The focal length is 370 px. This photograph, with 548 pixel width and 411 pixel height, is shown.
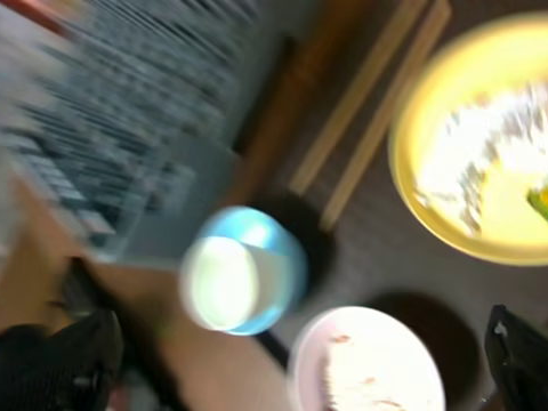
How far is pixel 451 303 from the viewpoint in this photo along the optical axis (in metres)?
0.29

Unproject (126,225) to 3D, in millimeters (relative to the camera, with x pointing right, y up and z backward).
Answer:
(-153, -21, -394)

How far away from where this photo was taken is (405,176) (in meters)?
0.31

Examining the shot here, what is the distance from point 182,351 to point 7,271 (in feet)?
1.76

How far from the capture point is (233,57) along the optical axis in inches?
15.23

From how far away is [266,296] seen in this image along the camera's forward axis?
30.7 centimetres

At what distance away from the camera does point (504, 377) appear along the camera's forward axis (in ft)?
0.27

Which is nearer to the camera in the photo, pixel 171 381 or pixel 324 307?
pixel 324 307

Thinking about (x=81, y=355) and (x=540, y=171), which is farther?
(x=540, y=171)

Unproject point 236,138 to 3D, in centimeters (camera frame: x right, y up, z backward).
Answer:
(-4.2, 7.8, -43.5)

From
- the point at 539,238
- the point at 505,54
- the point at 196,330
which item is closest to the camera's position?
the point at 539,238

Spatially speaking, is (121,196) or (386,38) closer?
(386,38)

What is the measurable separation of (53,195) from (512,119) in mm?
529

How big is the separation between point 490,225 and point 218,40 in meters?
0.39

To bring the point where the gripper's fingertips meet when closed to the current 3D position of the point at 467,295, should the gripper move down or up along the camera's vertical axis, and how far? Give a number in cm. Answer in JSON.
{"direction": "down", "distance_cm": 3.6}

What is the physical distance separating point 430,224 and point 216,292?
188 mm

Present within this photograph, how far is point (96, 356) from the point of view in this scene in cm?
9.0

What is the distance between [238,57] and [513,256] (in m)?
0.31

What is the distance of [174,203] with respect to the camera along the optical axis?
1.369 ft

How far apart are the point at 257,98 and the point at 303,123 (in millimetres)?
68

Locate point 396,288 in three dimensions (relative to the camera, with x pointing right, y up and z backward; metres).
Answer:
(0.106, -0.071, -0.314)

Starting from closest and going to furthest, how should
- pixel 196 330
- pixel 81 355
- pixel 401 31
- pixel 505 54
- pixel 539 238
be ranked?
1. pixel 81 355
2. pixel 539 238
3. pixel 505 54
4. pixel 401 31
5. pixel 196 330

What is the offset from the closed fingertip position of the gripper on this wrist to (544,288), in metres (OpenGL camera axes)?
(0.188, -0.025, -0.158)

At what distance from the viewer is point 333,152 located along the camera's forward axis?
37.2cm

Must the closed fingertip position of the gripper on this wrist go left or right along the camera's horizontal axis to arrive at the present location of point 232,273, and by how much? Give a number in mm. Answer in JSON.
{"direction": "left", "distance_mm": 40}

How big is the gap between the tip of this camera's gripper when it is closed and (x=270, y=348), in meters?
0.31

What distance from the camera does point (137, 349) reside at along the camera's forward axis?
489 mm
